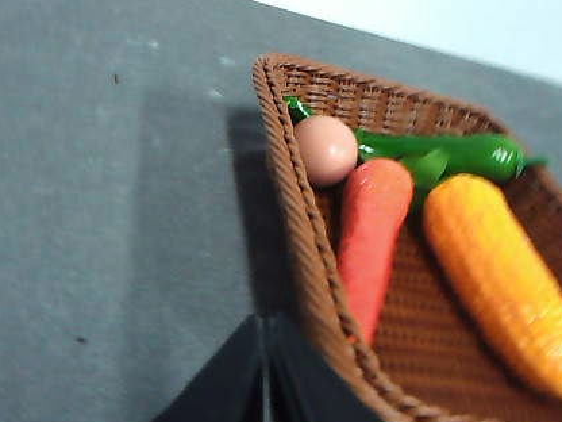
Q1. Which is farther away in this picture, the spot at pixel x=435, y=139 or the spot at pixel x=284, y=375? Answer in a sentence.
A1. Between the spot at pixel x=435, y=139 and the spot at pixel x=284, y=375, the one lying at greater depth is the spot at pixel x=435, y=139.

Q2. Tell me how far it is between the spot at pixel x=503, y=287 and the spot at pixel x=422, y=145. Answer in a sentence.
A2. The straight-line distance between the spot at pixel x=503, y=287 and the spot at pixel x=422, y=145 is 13.5 centimeters.

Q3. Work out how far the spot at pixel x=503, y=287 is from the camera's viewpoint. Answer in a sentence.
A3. The spot at pixel x=503, y=287 sits 31.1 centimeters from the camera.

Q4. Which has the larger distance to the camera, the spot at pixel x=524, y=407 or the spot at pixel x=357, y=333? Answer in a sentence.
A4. As for the spot at pixel x=524, y=407 and the spot at pixel x=357, y=333, the farther away is the spot at pixel x=524, y=407.

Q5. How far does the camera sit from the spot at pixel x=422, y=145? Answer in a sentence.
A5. The range from the camera to the spot at pixel x=422, y=145 is 41.7 centimeters.

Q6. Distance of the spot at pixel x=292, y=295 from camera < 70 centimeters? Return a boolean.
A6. True

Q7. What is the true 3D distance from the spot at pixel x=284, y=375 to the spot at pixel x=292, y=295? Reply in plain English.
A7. Straight-line distance, the spot at pixel x=284, y=375 to the spot at pixel x=292, y=295: 22.9 centimeters.

